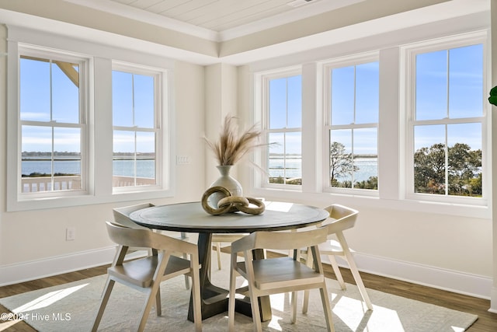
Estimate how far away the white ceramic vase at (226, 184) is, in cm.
320.3
